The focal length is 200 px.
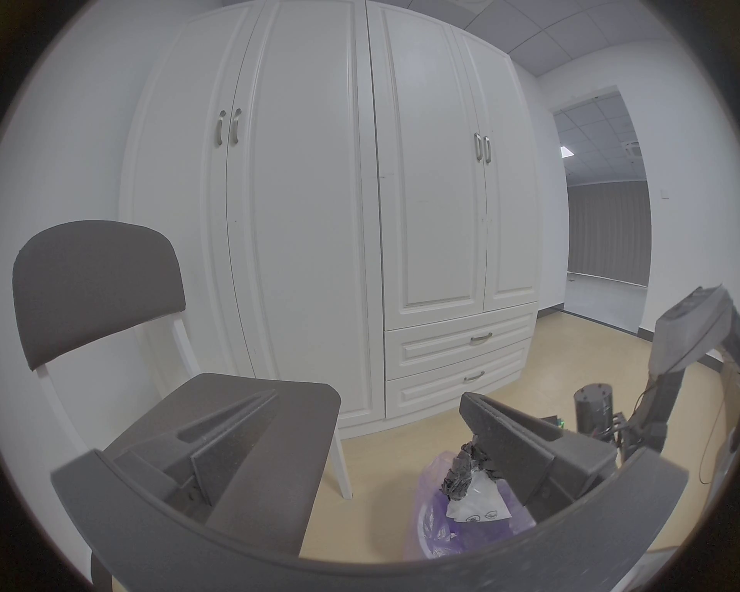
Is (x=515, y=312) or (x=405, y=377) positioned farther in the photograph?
(x=515, y=312)

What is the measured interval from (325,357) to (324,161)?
53.8cm

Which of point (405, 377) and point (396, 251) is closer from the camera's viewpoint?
point (396, 251)

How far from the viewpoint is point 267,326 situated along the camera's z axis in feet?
1.640

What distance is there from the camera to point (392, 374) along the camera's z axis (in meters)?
0.634

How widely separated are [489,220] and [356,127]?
1.725 feet

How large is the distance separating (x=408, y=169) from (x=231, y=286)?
1.900 ft

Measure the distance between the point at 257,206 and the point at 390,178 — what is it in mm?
357

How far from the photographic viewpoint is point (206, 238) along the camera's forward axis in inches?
16.14

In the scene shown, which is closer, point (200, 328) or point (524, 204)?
point (200, 328)

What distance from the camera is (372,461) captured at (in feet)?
1.857

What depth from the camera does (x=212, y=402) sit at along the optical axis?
281mm

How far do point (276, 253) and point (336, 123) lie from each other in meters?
0.384

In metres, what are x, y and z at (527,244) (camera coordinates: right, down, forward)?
(0.665, -0.220, 0.688)

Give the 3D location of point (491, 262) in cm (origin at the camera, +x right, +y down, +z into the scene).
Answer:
(44.3, -12.2, 65.1)

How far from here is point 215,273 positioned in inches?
17.10

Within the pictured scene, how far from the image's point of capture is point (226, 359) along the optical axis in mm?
486

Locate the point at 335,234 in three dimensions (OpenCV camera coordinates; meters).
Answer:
(-0.085, -0.160, 0.497)

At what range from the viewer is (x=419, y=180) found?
20.54 inches

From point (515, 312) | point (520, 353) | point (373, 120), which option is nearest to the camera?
point (373, 120)

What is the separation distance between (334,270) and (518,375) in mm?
1079

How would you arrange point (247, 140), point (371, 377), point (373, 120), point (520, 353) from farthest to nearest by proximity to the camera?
point (520, 353), point (371, 377), point (373, 120), point (247, 140)

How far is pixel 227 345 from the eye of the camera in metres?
0.479
